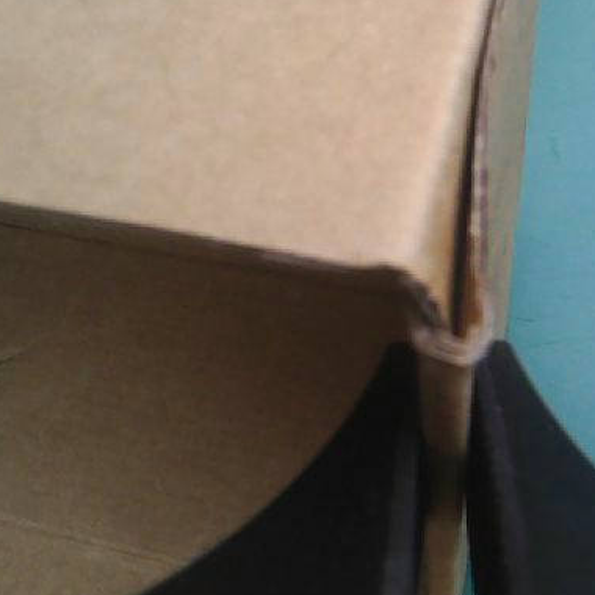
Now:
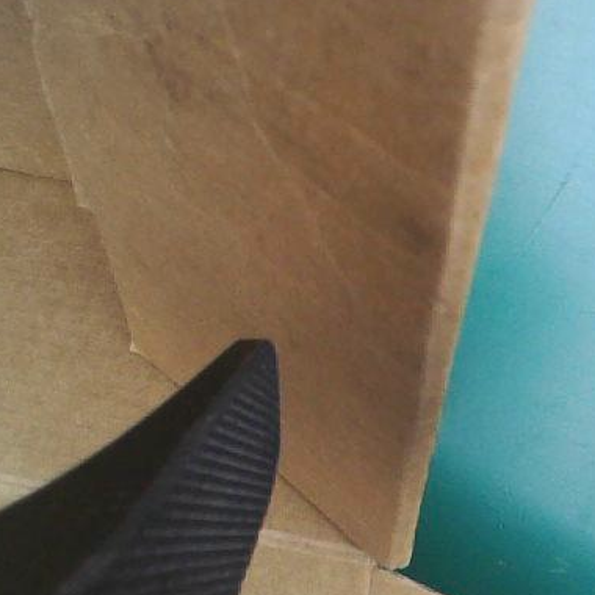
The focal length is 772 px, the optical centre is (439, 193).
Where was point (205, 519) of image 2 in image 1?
on the gripper
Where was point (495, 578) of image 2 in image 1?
out of view
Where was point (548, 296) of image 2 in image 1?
out of view
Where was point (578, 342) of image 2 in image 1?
out of view
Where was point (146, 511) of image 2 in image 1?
on the gripper
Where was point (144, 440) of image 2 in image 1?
on the gripper
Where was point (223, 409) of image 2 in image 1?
on the gripper
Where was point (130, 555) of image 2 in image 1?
on the gripper
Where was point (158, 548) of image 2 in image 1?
on the gripper
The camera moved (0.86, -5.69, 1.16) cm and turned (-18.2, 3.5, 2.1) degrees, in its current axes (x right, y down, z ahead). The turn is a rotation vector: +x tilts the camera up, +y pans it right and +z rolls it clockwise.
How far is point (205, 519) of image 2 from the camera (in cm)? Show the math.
Same point in image 1: it moves with the camera, so can't triangulate
Estimated depth: about 9.1 cm
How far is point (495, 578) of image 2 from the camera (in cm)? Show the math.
Same point in image 1: out of view, so can't triangulate
Estimated depth: about 26.1 cm
